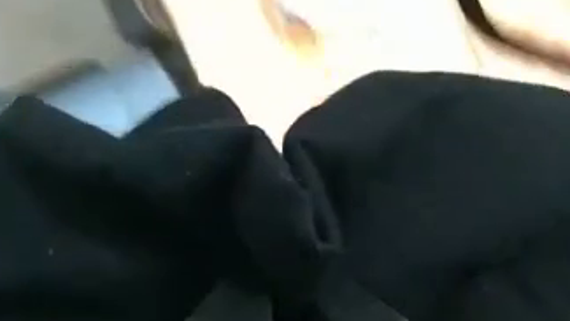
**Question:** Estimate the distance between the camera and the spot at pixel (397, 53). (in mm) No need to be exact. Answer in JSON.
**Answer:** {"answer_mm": 415}

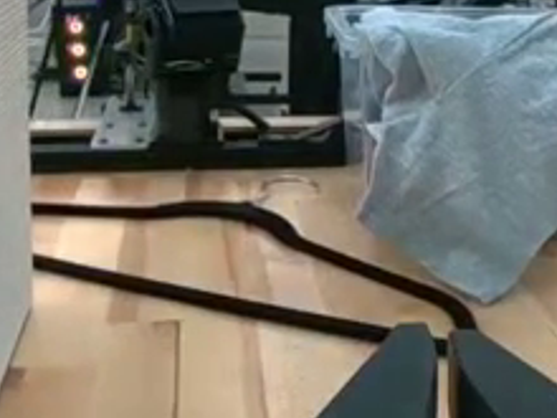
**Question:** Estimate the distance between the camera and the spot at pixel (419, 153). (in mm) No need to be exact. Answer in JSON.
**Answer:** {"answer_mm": 563}

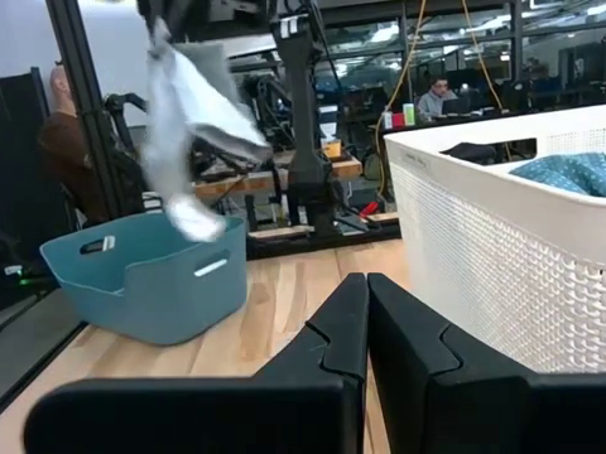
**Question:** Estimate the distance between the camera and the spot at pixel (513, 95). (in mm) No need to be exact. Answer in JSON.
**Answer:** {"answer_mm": 3712}

